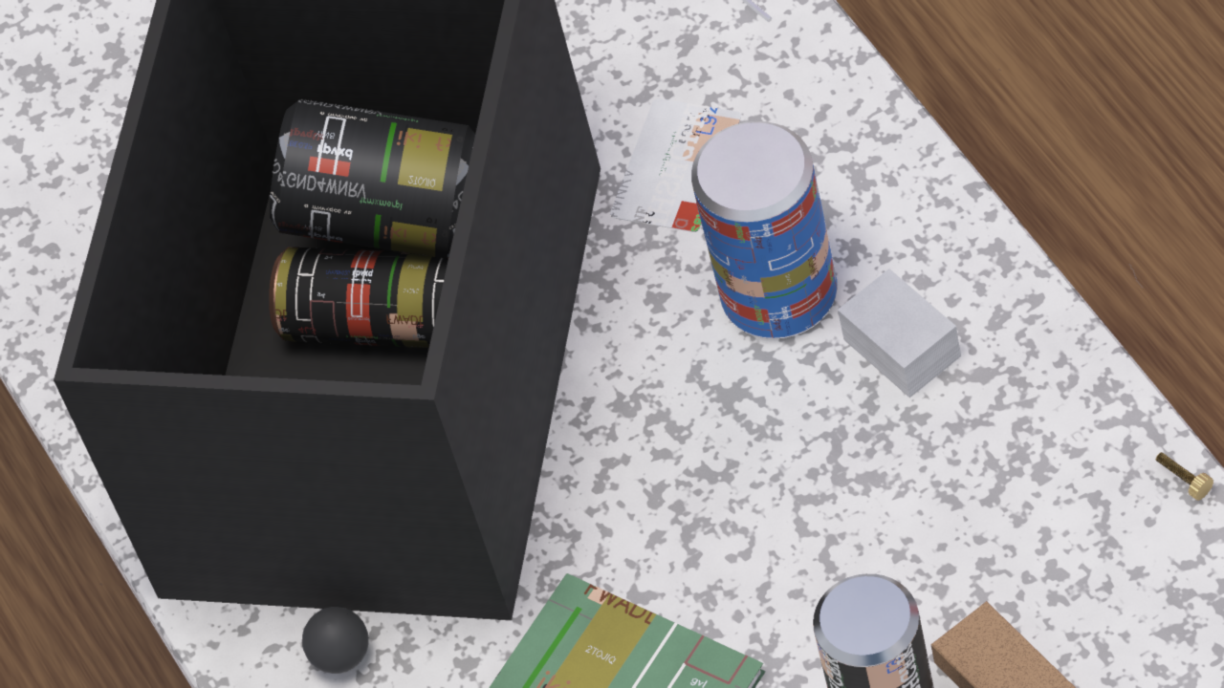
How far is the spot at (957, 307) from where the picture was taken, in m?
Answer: I'd say 2.44 meters.
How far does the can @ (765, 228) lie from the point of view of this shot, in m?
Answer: Maybe 2.35 meters.
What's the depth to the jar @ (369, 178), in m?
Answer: Its depth is about 2.40 meters.
